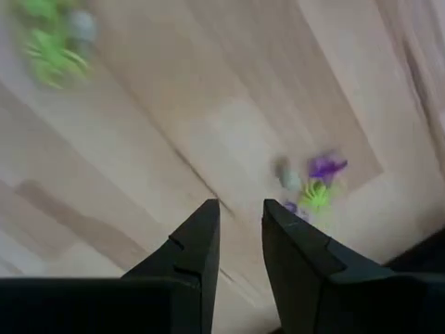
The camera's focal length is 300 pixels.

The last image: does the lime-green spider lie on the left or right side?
right

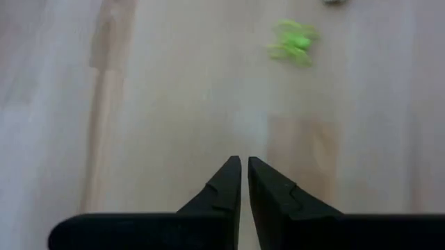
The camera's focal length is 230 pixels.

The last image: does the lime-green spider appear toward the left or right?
right

